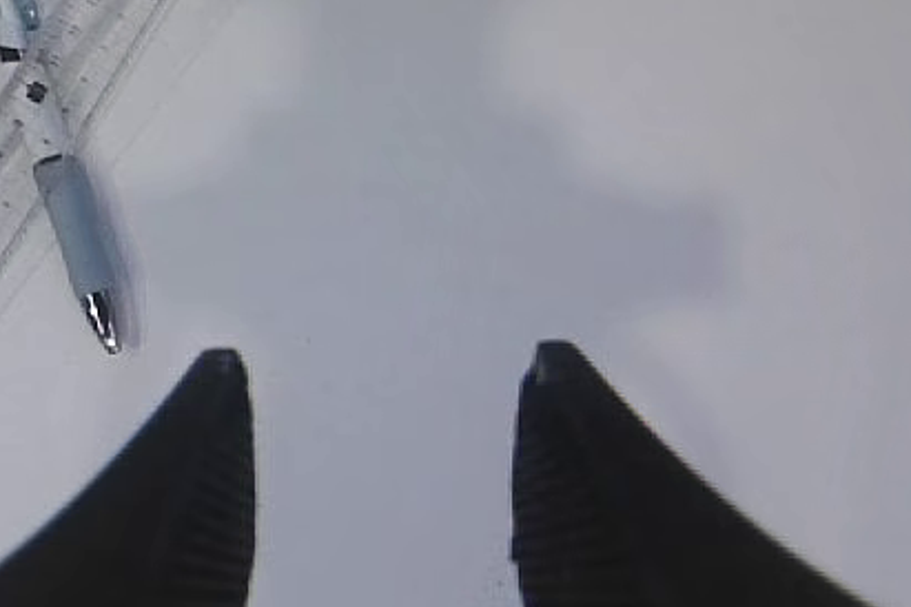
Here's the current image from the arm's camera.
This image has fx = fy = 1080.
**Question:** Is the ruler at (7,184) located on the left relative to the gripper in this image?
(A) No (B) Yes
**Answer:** B

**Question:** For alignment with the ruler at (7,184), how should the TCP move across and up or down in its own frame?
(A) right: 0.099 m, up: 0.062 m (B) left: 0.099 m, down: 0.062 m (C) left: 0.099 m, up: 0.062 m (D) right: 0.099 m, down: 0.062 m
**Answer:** B

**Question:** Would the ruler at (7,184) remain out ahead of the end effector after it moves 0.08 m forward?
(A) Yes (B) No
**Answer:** A

